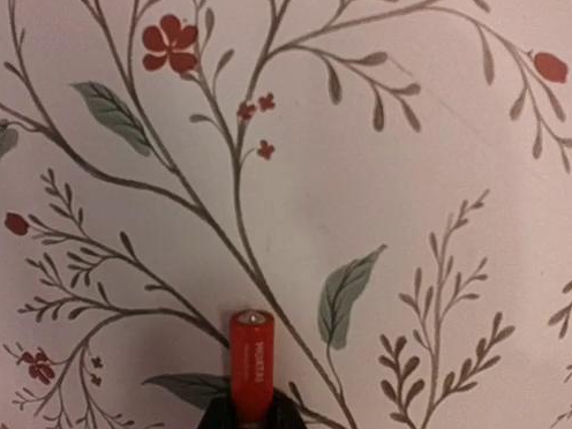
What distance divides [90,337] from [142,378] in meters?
0.019

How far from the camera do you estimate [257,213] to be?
3.45 inches

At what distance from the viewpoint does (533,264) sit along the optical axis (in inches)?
3.29

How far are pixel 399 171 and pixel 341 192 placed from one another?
0.044ft

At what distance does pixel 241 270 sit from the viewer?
0.295 feet

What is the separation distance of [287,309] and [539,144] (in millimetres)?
72

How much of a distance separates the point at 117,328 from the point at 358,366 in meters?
0.063

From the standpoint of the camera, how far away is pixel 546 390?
0.288ft

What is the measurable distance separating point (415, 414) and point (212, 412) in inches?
2.08

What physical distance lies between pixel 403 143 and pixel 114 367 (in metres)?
0.095

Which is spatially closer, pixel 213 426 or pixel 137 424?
pixel 213 426

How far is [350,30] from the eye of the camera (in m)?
0.080

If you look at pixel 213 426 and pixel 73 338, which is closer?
pixel 213 426

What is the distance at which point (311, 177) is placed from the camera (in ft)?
0.280

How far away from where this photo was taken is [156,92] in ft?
0.280

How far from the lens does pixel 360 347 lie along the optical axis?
9.0 cm

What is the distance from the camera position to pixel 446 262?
0.085m

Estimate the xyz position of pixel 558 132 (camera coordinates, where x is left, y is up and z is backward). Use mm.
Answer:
(-66, 19, -78)

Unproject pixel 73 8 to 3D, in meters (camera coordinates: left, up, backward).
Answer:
(0.055, 0.055, -0.084)

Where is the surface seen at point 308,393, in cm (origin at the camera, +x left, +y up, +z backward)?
(-0.6, -4.6, -9.3)
